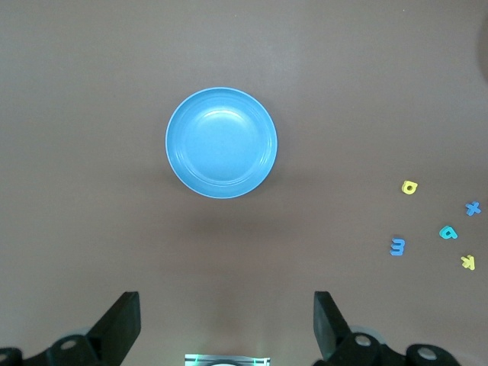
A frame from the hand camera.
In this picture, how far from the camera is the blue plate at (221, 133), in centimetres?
Approximately 53.7 cm

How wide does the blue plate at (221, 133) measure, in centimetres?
Approximately 19.6 cm

